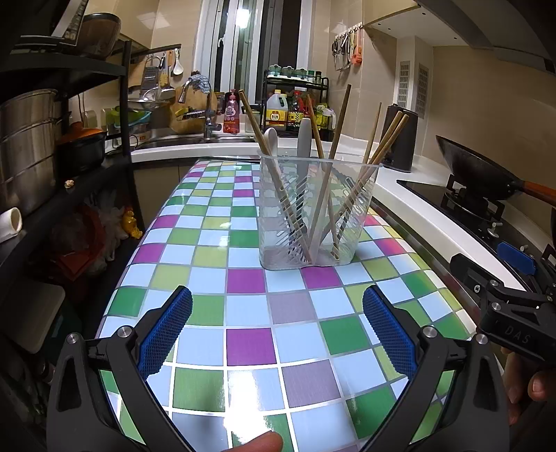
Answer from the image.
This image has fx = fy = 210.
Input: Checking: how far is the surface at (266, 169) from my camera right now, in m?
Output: The range from the camera to the surface at (266, 169) is 0.221 m.
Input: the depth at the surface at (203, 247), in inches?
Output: The distance from the camera to the surface at (203, 247) is 12.3 in.
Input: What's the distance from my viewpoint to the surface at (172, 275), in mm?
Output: Along the camera's viewing axis, the surface at (172, 275) is 253 mm out.
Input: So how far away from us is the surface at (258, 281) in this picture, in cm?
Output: From the lens, the surface at (258, 281) is about 26.8 cm away.
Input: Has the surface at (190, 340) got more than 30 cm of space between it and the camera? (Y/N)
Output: N
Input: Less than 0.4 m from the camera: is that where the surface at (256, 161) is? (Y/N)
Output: N
